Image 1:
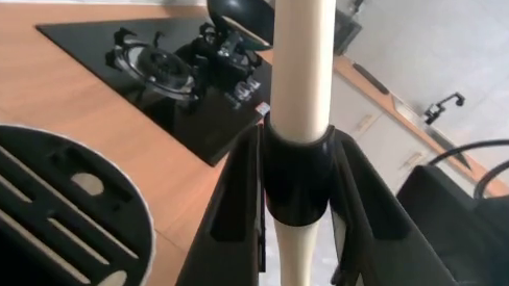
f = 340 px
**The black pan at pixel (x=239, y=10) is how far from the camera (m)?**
1.15 m.

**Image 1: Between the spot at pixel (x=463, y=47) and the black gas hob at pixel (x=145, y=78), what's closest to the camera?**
The black gas hob at pixel (x=145, y=78).

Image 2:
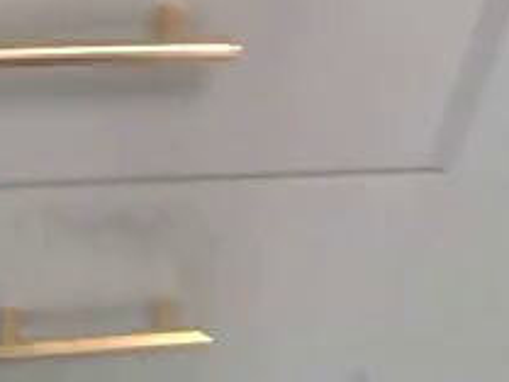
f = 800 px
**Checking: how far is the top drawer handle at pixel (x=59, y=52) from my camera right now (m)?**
0.32 m.

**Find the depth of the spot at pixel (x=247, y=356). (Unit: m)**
0.53 m.

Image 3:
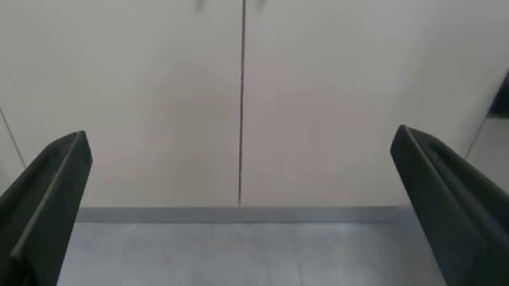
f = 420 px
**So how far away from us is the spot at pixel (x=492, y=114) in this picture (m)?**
0.74 m.

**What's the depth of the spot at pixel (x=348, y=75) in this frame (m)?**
0.67 m.

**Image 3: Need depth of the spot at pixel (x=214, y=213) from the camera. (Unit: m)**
0.98 m.

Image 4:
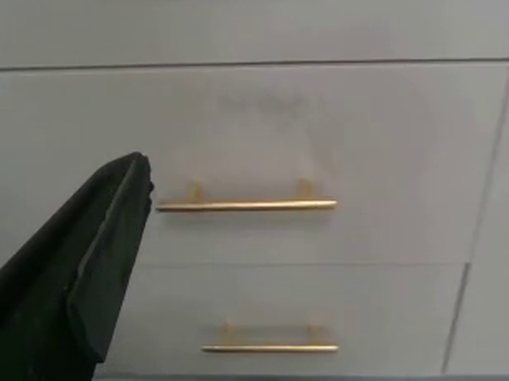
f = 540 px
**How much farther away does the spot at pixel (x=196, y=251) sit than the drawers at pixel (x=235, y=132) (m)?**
0.11 m.

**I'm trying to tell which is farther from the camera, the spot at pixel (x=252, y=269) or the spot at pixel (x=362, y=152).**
The spot at pixel (x=252, y=269).

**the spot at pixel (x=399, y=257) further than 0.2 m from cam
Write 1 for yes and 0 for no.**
1

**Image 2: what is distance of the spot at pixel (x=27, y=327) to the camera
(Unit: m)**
0.48 m.

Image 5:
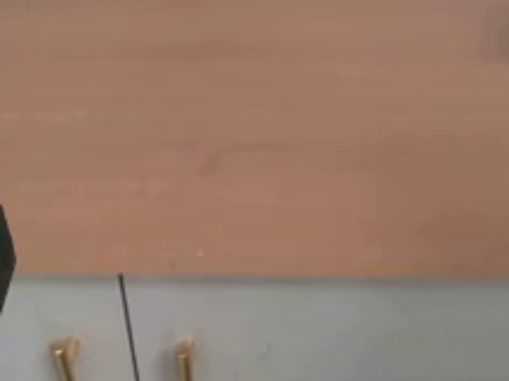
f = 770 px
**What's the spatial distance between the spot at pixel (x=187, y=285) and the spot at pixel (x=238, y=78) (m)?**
0.21 m.

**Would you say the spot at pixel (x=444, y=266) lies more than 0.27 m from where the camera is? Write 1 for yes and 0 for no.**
1

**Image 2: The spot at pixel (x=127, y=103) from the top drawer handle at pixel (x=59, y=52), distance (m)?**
0.05 m.

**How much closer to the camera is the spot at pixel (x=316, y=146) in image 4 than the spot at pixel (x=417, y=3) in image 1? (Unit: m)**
1.61 m.

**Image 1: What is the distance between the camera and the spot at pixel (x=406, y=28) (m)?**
2.10 m.

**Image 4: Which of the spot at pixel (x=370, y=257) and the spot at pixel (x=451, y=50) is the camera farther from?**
The spot at pixel (x=370, y=257).

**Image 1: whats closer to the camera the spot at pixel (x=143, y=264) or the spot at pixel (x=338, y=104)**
The spot at pixel (x=143, y=264).

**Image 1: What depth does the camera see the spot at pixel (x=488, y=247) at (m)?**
0.15 m.

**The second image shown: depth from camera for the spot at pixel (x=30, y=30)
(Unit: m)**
0.33 m.

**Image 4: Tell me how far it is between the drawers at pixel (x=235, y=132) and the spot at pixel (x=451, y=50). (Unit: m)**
0.17 m.

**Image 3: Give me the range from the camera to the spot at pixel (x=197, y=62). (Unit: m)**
0.64 m.

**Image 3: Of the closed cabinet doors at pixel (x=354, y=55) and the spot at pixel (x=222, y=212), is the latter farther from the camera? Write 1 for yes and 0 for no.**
1

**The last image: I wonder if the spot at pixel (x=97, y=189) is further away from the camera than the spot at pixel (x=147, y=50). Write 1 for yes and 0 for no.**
0

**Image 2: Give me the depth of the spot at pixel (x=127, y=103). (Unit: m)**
0.36 m.

